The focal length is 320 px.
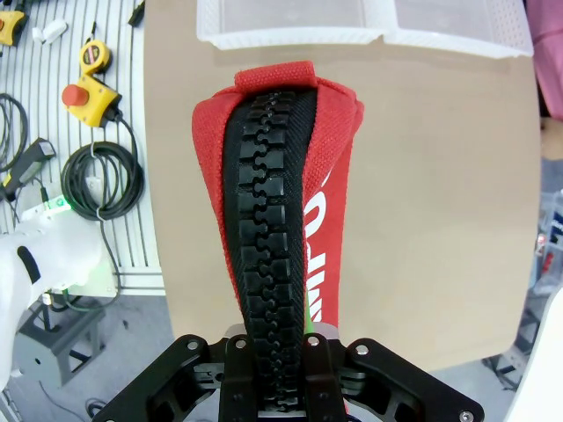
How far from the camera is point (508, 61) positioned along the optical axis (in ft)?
1.17

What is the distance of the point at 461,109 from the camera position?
0.38m

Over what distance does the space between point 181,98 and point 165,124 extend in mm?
40

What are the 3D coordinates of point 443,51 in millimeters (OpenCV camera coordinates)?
(224, -229, 361)

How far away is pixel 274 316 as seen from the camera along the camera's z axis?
0.283 ft

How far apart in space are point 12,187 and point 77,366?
1158 mm

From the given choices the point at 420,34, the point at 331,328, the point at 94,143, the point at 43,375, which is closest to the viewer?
the point at 331,328

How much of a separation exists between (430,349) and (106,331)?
5.139ft

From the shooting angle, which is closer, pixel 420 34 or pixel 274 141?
pixel 274 141

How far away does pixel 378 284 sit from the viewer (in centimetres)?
42.9

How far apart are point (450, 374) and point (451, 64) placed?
165.5 cm

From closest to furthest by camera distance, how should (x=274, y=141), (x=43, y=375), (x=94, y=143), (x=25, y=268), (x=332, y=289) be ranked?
(x=274, y=141) → (x=332, y=289) → (x=25, y=268) → (x=94, y=143) → (x=43, y=375)

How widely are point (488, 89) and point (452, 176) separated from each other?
14.6cm

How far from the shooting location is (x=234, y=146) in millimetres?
86

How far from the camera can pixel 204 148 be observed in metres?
0.09

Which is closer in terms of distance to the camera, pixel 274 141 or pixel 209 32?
pixel 274 141

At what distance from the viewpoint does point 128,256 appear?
0.57m

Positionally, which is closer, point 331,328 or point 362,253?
point 331,328

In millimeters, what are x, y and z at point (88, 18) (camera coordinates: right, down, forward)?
(-392, -402, 472)

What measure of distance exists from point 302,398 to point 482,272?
45.4 cm

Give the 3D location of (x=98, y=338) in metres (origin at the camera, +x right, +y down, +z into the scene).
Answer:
(-0.978, 0.647, 1.432)

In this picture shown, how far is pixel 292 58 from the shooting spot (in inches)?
14.59

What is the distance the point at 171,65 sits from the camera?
374 millimetres
